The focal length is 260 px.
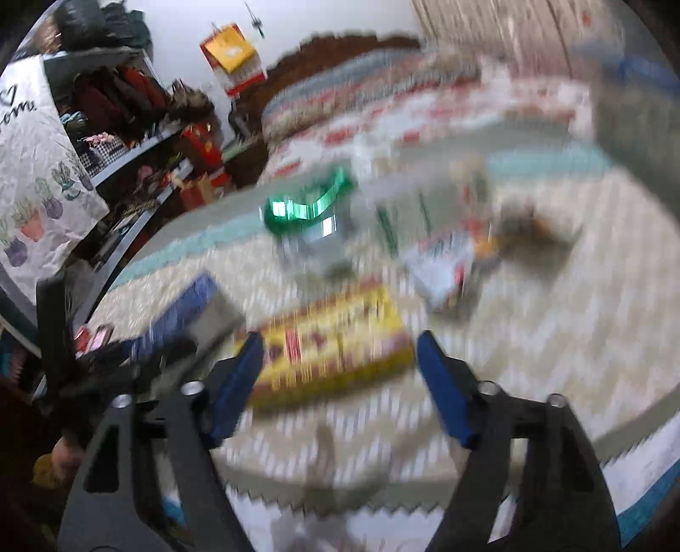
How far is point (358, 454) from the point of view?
126mm

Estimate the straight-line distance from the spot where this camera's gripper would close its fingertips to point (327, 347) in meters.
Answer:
0.032

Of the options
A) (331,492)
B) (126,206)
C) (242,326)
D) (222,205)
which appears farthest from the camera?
(126,206)

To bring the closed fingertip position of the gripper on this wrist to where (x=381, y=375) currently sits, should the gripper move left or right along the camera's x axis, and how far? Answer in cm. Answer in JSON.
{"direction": "right", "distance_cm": 2.5}

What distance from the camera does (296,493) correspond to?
4.53 inches

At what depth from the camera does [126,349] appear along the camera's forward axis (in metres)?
0.189

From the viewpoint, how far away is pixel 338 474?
0.120 metres

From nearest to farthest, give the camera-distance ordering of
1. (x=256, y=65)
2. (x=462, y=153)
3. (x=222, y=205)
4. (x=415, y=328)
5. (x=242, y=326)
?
(x=415, y=328), (x=242, y=326), (x=462, y=153), (x=222, y=205), (x=256, y=65)

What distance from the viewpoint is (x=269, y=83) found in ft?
5.621

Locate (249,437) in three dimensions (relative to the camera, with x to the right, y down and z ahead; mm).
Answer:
(-64, 117, 152)

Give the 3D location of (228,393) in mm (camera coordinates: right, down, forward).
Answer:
(-36, 39, 74)

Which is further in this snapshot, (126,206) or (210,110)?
(210,110)

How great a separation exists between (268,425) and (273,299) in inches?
4.81

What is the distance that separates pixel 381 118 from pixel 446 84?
21.76 inches

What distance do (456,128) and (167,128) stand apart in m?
1.982

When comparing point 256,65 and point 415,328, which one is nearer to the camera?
point 415,328

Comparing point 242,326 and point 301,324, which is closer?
point 301,324

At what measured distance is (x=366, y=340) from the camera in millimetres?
153

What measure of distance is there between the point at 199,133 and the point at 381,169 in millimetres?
2099

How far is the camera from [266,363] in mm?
166

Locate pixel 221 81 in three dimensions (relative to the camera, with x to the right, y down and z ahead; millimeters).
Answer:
(-1021, -1648, 1638)

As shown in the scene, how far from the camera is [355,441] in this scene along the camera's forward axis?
0.133 meters

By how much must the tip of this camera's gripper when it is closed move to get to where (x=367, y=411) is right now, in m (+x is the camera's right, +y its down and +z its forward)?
(0.016, 0.049, 0.015)

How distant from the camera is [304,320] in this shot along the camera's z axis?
0.591 feet

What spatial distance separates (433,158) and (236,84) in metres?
2.208

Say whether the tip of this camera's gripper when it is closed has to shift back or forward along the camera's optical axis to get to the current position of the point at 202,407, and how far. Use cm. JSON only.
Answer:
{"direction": "back", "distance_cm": 6.3}

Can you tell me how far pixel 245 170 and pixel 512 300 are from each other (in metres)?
2.021
